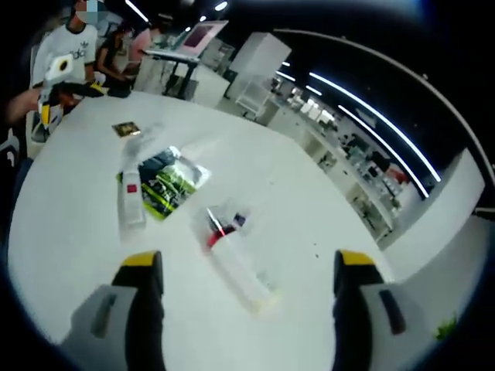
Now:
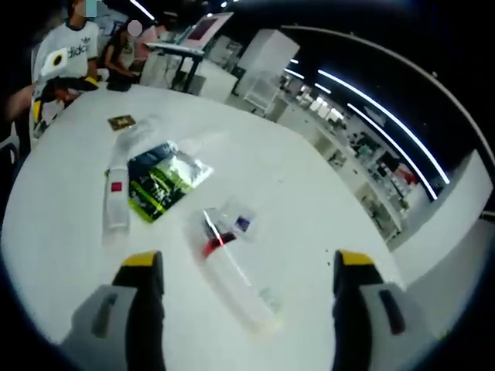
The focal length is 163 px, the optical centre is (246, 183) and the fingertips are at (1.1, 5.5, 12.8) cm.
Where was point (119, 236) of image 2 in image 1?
[138, 231]
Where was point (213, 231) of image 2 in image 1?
[216, 225]
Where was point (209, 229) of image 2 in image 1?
[213, 223]
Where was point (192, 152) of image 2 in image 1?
[193, 157]
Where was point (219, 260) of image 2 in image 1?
[223, 248]
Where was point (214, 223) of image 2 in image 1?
[217, 218]
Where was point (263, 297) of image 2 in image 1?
[260, 279]
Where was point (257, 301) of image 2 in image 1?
[255, 283]
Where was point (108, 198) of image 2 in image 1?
[125, 198]
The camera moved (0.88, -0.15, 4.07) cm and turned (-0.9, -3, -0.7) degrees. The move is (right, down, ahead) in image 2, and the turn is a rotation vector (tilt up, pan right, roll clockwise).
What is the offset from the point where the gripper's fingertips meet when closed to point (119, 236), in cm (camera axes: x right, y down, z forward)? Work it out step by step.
Same point in image 1: (138, 231)
Lens distortion: too large to triangulate
Estimated depth: about 14.0 cm
Right of the camera: about -14.9 cm
Down from the camera: about 6.3 cm
Offset = (right, down, depth) - fingertips = (-14.9, 6.3, 14.0) - (1.1, 5.5, 12.8) = (-16.0, 0.8, 1.2) cm
Between the fingers? no
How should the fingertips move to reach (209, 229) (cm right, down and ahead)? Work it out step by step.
Same point in image 1: (213, 223)
Lens distortion: too large to triangulate
Estimated depth: about 18.6 cm
Right of the camera: about -4.5 cm
Down from the camera: about 5.5 cm
Offset = (right, down, depth) - fingertips = (-4.5, 5.5, 18.6) - (1.1, 5.5, 12.8) = (-5.6, 0.0, 5.8) cm
Between the fingers? no
